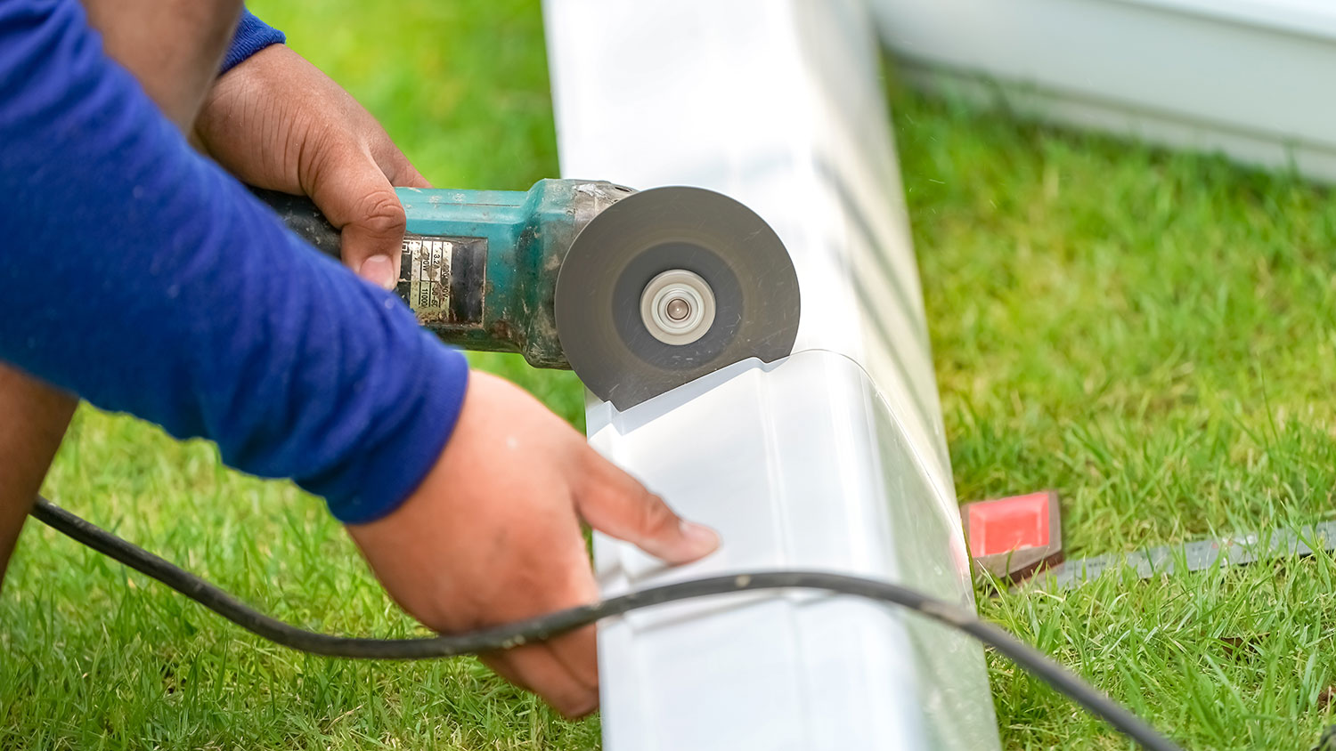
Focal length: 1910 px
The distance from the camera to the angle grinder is 85 centimeters.
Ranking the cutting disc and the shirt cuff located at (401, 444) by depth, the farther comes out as the cutting disc.
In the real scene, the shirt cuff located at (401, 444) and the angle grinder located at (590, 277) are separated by 17 centimeters, point to point.
